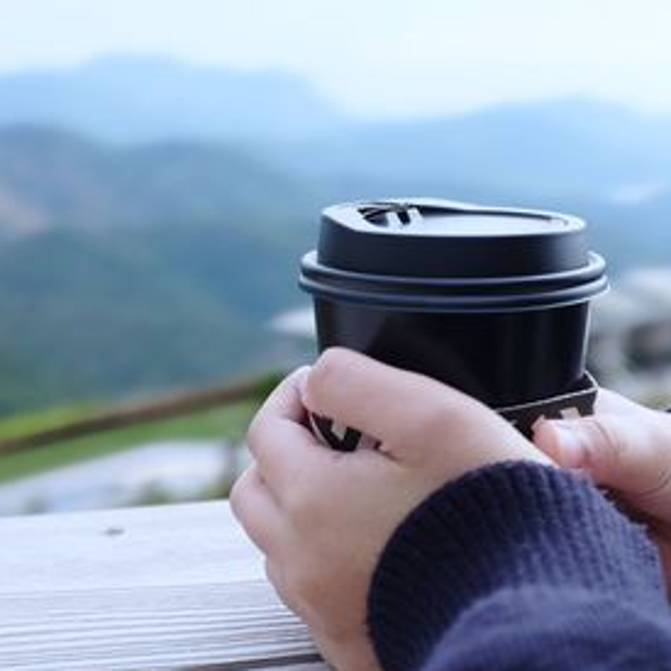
What's the actual width across the disposable coffee cup @ (459, 301)?
Options: 0.145 m | 0.089 m | 0.055 m | 0.235 m
Answer: 0.089 m
How long is it, the black plastic lid @ (450, 257)?
Options: 0.130 m | 0.188 m | 0.274 m | 0.089 m
Answer: 0.089 m
Distance of the black plastic lid @ (450, 257) from the lens?
Options: 2.075 m | 1.041 m | 0.522 m
Answer: 0.522 m
Compute the depth of the disposable coffee cup @ (459, 301) in camera coordinates.
Options: 1.244 m | 1.918 m | 0.523 m | 0.806 m
Answer: 0.523 m
